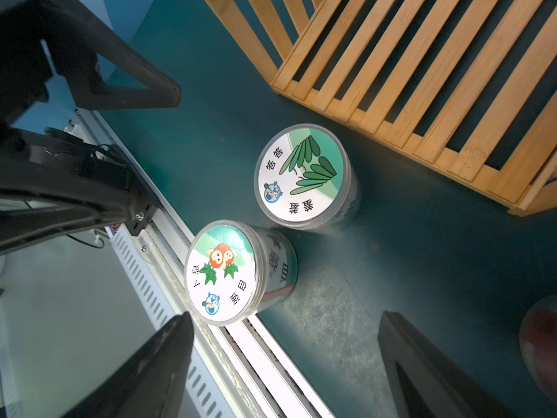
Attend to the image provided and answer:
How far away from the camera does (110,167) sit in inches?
15.59

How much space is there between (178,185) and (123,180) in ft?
0.37

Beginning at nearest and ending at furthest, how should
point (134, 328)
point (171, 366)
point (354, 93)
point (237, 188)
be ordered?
point (171, 366) → point (354, 93) → point (237, 188) → point (134, 328)

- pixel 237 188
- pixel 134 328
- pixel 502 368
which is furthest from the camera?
pixel 134 328

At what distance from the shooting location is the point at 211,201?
342mm

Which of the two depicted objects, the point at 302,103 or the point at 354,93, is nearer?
the point at 354,93

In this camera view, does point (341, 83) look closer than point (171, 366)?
No

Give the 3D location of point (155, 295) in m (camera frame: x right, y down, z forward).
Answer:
(-0.183, 0.119, 0.359)

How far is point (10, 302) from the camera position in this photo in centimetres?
55.3

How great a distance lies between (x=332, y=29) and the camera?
275mm

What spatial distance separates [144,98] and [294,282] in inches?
8.37

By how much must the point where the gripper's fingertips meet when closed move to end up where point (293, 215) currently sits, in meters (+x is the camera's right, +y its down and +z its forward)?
(0.011, -0.042, 0.093)

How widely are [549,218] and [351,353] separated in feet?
0.65

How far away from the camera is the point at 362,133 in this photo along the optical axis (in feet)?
0.82

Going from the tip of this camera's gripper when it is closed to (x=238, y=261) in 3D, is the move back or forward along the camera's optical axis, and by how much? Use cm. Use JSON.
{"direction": "forward", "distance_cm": 10.8}

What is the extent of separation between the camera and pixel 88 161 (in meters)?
0.37

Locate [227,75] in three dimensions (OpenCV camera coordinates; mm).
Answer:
(-82, -202, 372)

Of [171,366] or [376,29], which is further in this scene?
[376,29]

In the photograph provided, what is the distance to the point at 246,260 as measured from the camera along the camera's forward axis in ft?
0.66

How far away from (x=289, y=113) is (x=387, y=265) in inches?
8.24

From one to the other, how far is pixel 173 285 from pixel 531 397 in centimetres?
38.0

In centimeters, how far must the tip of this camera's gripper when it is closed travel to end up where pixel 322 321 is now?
17.1

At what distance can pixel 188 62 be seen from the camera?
42.3 centimetres

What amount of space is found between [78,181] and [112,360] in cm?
39.6

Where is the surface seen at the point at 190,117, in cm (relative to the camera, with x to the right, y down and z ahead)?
(-15.0, -14.6, 39.4)

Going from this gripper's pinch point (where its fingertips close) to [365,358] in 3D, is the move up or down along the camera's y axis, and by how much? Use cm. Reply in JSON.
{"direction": "down", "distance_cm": 8.6}

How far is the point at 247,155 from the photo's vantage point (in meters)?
0.33
